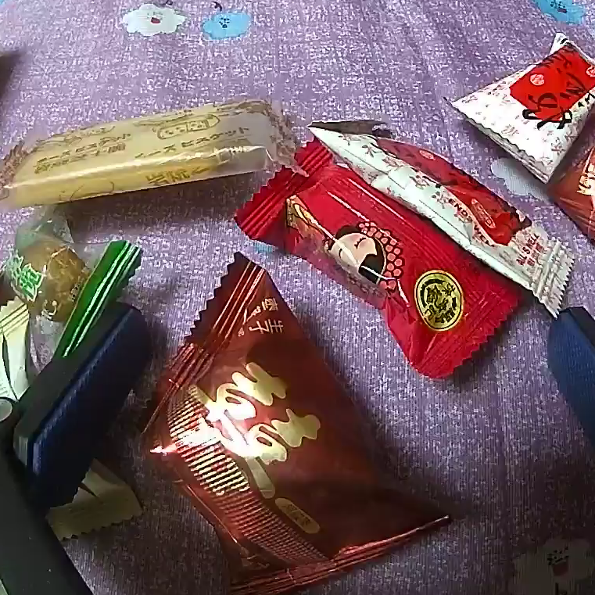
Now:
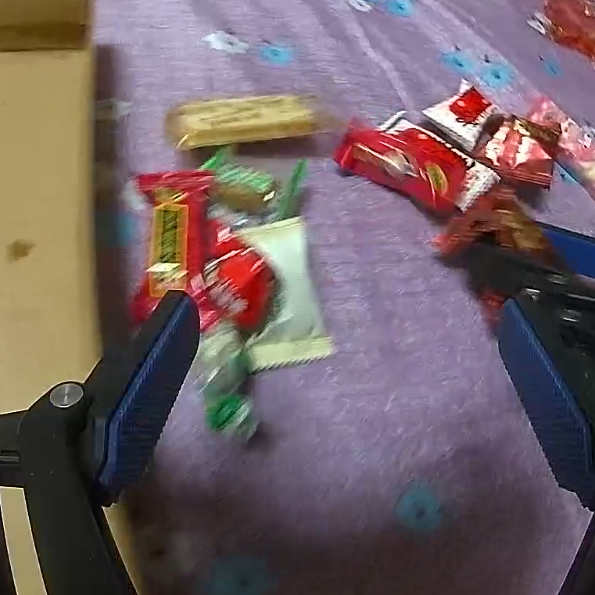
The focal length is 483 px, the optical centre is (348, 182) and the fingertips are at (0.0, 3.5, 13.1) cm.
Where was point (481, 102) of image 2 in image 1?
[584, 76]
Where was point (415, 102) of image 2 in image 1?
[457, 80]
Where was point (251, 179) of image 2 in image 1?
[24, 277]
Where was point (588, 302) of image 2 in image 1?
out of view
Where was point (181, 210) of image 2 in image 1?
out of view
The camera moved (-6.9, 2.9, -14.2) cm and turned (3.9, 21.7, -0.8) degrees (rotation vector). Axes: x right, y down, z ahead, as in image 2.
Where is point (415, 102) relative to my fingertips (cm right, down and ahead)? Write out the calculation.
In image 1: (457, 80)
Lens distortion: small
With the camera's turn undone = (457, 80) rotated by (-3.9, -21.7, 0.8) degrees = (273, 116)
Parallax in x = 273 - 415 = -142 px
Pixels from centre = 273 - 348 = -75 px
Depth = (focal length · move right - pixels from centre · move ahead) / parallax = (483 · (-6.9) - (-75) · (-14.2)) / (-142) = (-3332.7 - 1065) / (-142) = -4397.7 / (-142) = 31.0 cm
Right of the camera = (x - centre x) · depth / focal length = (415 - 348) · 31.0 / 483 = 4.3 cm
Down from the camera = (y - centre y) · depth / focal length = (102 - 182) · 31.0 / 483 = -5.1 cm
From the fingertips = (right, down, depth) - fingertips = (4.3, -5.1, 31.0) - (0.0, 3.5, 13.1) = (4.3, -8.6, 17.9) cm
Is that point where the fingertips would close? no
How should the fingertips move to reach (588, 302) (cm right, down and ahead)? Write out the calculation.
In image 1: out of view, so can't triangulate
Depth ≈ 15.1 cm
Right of the camera ≈ 8.4 cm
Down from the camera ≈ 4.2 cm
From the fingertips = (right, down, depth) - fingertips = (8.4, 4.2, 15.1) - (0.0, 3.5, 13.1) = (8.4, 0.7, 2.0) cm
Is that point where the fingertips would close? no
